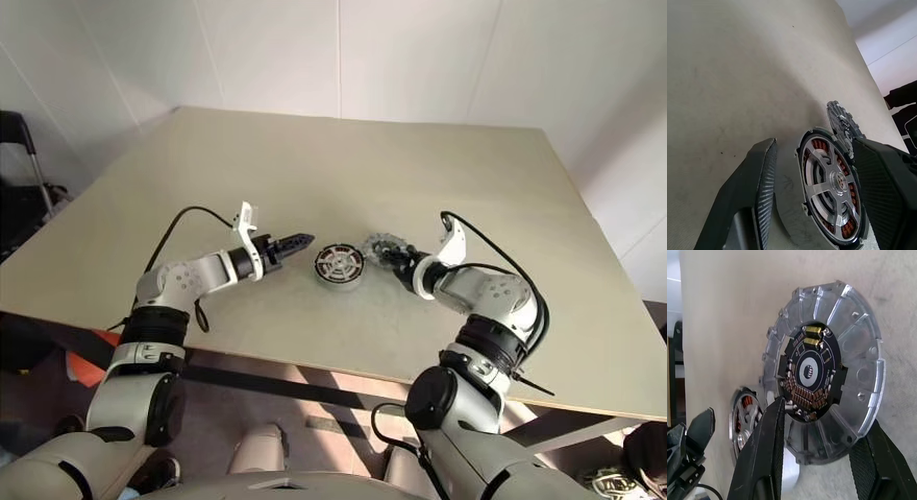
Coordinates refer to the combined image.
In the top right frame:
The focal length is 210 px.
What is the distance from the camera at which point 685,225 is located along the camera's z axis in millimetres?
92

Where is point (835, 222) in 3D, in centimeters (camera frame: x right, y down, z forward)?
(3.0, 6.7, 13.9)

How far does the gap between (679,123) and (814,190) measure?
9.4cm

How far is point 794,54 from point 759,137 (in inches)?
6.68

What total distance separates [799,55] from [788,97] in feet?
0.347

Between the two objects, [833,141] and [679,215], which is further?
[833,141]

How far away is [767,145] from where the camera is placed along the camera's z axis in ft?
0.321

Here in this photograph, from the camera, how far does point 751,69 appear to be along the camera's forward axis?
0.621 feet

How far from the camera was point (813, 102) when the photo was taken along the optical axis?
0.258 meters

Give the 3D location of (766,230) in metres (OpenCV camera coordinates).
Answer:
(-0.009, 0.039, 0.075)

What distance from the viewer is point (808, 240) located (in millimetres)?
122

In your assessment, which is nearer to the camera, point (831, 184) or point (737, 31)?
point (831, 184)

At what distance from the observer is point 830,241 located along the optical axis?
12.1 cm

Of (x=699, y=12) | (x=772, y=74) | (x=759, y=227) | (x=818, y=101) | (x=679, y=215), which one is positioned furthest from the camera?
(x=818, y=101)

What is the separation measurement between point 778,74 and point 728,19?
0.239ft

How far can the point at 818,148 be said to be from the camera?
0.174 m

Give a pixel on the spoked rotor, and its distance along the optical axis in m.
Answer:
(837, 181), 0.165 m

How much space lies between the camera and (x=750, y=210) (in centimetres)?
6.0
